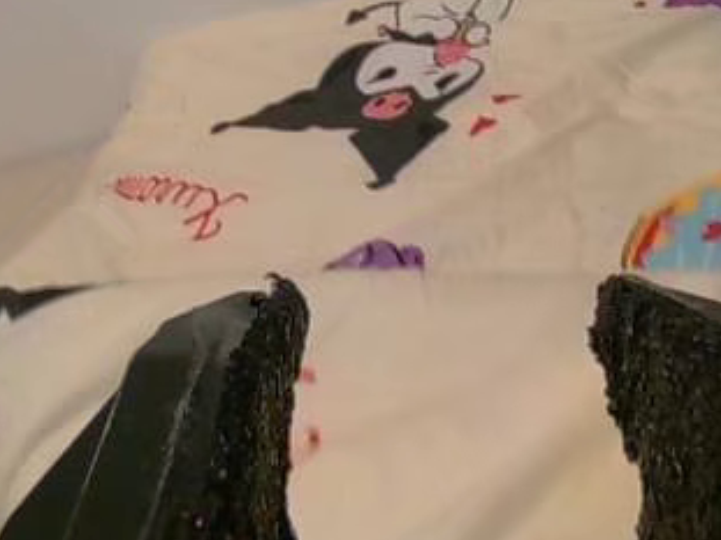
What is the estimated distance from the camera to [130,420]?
7.3 cm

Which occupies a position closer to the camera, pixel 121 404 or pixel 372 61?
pixel 121 404

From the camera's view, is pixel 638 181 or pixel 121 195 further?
pixel 121 195

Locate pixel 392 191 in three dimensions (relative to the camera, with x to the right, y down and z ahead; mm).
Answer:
(20, -49, 587)

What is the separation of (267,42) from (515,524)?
0.633m

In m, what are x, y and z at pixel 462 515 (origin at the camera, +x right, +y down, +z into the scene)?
(0.030, 0.074, 0.285)

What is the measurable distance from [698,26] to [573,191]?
21.0 cm

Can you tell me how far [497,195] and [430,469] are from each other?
268mm

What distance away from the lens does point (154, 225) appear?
2.142ft

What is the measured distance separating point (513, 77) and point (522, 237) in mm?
207

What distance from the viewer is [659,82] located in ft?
1.973

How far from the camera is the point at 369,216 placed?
57.1 cm

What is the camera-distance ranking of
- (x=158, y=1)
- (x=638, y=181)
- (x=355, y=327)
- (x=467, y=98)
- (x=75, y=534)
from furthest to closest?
(x=158, y=1)
(x=467, y=98)
(x=638, y=181)
(x=355, y=327)
(x=75, y=534)

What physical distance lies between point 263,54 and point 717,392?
0.778 m

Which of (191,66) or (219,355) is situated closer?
(219,355)

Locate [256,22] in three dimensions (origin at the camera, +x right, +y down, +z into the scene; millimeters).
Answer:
(-96, -226, 852)

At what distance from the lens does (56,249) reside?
2.192 ft

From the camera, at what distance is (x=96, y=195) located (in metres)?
0.726

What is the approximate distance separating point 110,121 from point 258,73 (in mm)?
203

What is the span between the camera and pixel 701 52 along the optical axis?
0.620m

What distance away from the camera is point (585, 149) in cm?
56.3

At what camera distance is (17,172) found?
932mm

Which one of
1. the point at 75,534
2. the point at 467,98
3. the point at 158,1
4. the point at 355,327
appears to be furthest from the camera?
the point at 158,1
